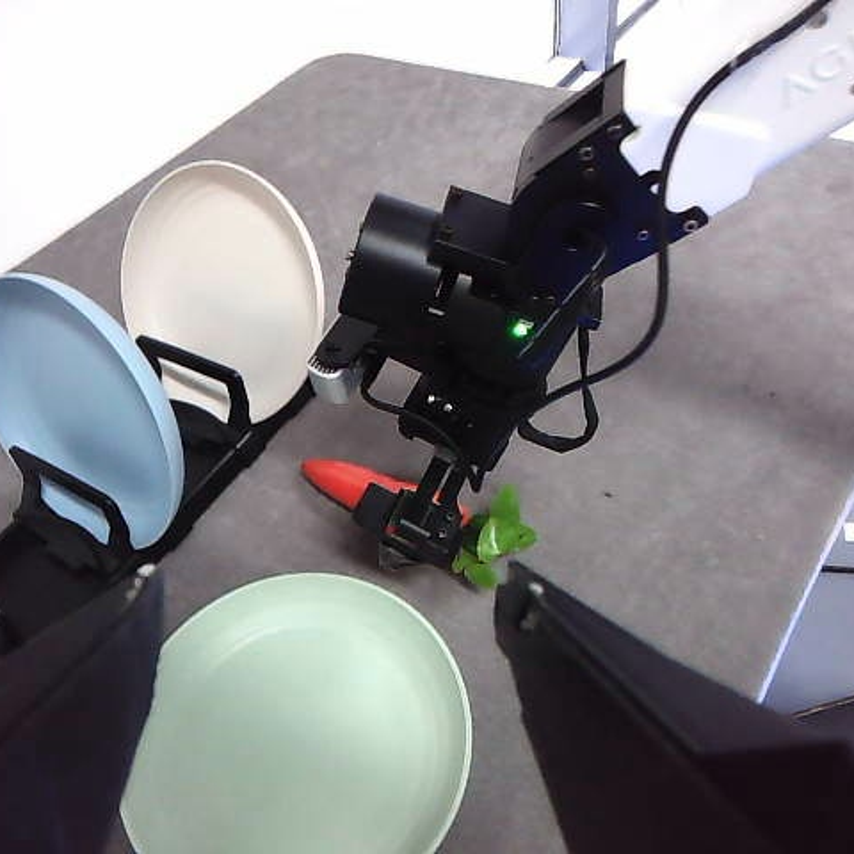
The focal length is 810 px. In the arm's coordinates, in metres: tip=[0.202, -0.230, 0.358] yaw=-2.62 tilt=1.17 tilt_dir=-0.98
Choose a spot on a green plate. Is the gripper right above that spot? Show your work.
Green plate: at (305, 714)
Where the gripper would land: below the image
Offset right in the image ~ -0.074 m
Offset up in the image ~ 0.153 m
Image right, in the arm's axes = (cos(yaw), sin(yaw)) = (cos(-2.62), sin(-2.62)) = (-0.867, -0.498)
Image up, in the arm's axes = (-sin(yaw), cos(yaw)) = (0.498, -0.867)
Move = offset right * image right + offset up * image up = -0.074 * (-0.867, -0.498) + 0.153 * (0.498, -0.867) = (0.140, -0.096) m
Target = tip + move = (0.202, -0.230) + (0.140, -0.096) = (0.342, -0.326) m
Distance to move = sqrt(0.140**2 + (-0.096)**2) = 0.170 m
Lined up (within 0.02 m)? 0.170 >= 0.02, so no
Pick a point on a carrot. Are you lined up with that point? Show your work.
Carrot: at (347, 483)
Where the gripper would land: below the image
Offset right in the image ~ -0.042 m
Offset up in the image ~ 0.312 m
Image right, in the arm's axes = (cos(yaw), sin(yaw)) = (cos(-2.62), sin(-2.62)) = (-0.867, -0.498)
Image up, in the arm's axes = (-sin(yaw), cos(yaw)) = (0.498, -0.867)
Move = offset right * image right + offset up * image up = -0.042 * (-0.867, -0.498) + 0.312 * (0.498, -0.867) = (0.192, -0.250) m
Target = tip + move = (0.202, -0.230) + (0.192, -0.250) = (0.394, -0.480) m
Distance to move = sqrt(0.192**2 + (-0.250)**2) = 0.315 m
Lined up (within 0.02 m)? 0.315 >= 0.02, so no
